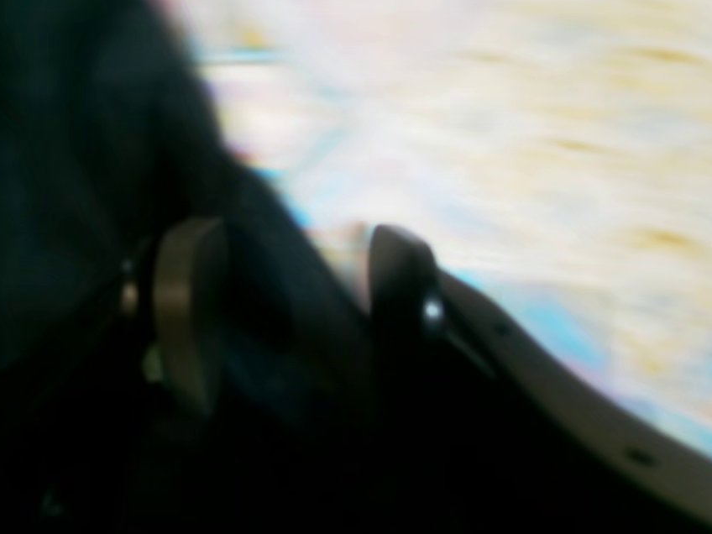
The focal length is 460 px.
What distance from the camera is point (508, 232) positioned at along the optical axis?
0.394 feet

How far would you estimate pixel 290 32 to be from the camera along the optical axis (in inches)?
4.71

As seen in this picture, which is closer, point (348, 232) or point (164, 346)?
point (164, 346)

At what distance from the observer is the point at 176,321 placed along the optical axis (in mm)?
81

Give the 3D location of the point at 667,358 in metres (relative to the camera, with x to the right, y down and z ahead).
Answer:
(0.073, 0.022, 0.119)

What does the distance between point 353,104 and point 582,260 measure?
0.222 feet

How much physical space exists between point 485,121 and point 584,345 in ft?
0.195

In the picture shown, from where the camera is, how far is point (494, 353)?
0.075 m

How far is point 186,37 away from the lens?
0.396 ft

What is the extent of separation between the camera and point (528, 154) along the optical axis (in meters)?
0.119

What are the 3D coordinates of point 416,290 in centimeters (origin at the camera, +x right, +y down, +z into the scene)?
(1.1, 0.4, 8.9)

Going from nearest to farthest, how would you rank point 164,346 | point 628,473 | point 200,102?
point 628,473 → point 164,346 → point 200,102

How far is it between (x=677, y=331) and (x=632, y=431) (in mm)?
69

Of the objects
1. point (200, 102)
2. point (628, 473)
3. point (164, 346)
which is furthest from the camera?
point (200, 102)

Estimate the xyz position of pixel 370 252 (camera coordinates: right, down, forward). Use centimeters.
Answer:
(0.3, -0.4, 11.8)

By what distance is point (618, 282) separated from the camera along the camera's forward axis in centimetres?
12.0

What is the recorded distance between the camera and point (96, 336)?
0.226 feet

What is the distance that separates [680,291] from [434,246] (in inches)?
2.23

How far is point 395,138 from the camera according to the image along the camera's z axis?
0.394 ft

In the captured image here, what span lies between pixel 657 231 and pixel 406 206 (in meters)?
0.058

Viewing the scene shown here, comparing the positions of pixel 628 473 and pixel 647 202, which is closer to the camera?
pixel 628 473

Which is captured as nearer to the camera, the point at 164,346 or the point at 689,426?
the point at 164,346

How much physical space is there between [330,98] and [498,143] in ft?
0.141
